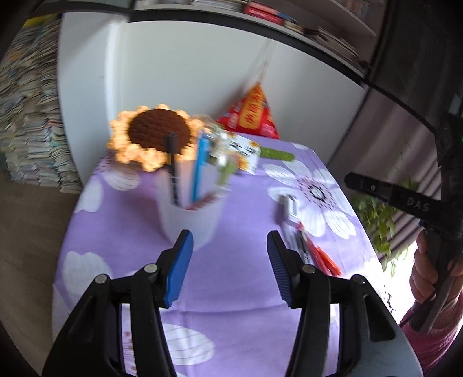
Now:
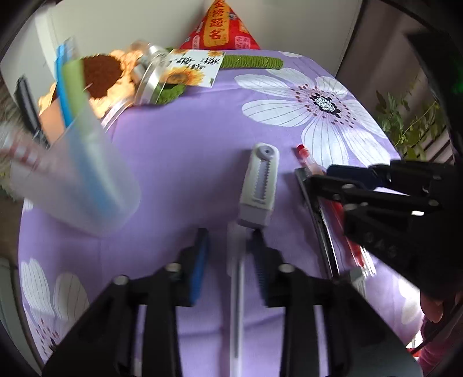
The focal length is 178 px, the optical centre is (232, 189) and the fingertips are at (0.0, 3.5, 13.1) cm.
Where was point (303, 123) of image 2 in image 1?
[301, 205]
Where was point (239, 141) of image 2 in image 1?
[265, 212]
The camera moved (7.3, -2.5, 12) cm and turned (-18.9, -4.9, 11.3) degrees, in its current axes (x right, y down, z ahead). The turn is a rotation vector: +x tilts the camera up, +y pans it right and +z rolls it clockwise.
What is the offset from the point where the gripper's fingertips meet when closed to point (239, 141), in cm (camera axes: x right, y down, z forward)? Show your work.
In image 1: (265, 212)
Lens distortion: small
Without the rotation = (265, 212) rotated by (18.9, 4.9, -11.3) degrees = (280, 144)
Shift in x = 280 - 239 = 41 px
Pixels from centre = 280 - 232 = 48 px
Depth = (focal length · move right - pixels from centre · move ahead) / shift = (178 · 7.3 - 48 · 12) / 41 = (1299.4 - 576) / 41 = 723.4 / 41 = 17.6 cm
Right of the camera = (x - centre x) · depth / focal length = (239 - 232) · 17.6 / 178 = 0.7 cm
Down from the camera = (y - centre y) · depth / focal length = (141 - 189) · 17.6 / 178 = -4.7 cm
Offset = (right, down, depth) - fingertips = (0.7, -4.7, 17.6) - (0.0, 3.5, 13.1) = (0.7, -8.2, 4.5) cm
Would the fingertips close on that exact spot? no
